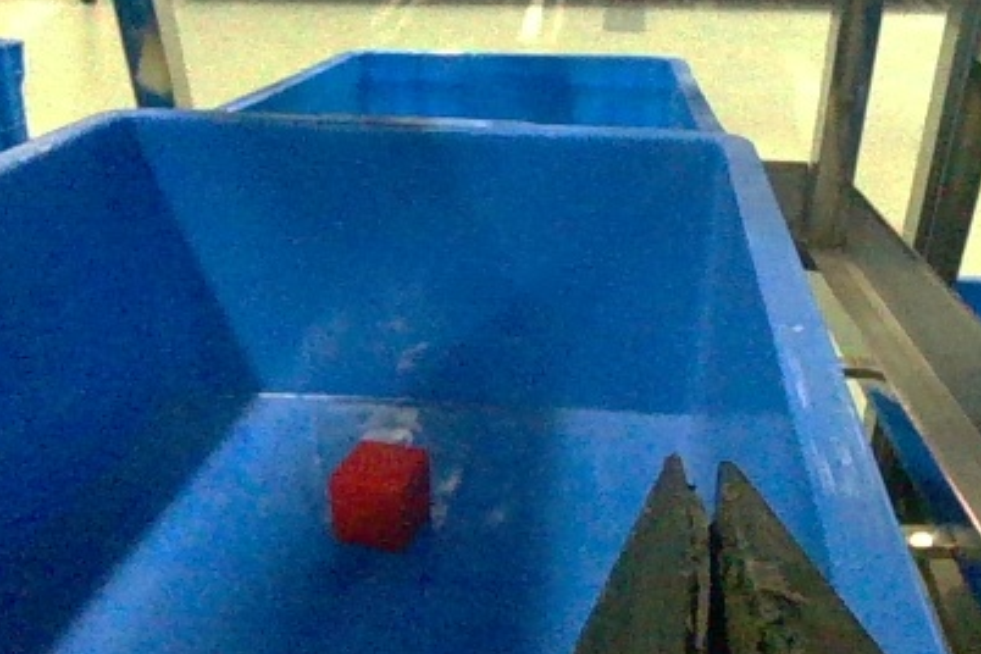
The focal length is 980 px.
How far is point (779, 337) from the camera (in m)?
0.29
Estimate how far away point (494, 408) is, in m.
0.58
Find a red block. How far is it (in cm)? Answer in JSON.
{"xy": [381, 479], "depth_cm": 44.9}
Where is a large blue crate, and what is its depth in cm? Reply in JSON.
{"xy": [71, 577], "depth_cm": 43.1}
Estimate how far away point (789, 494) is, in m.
0.25
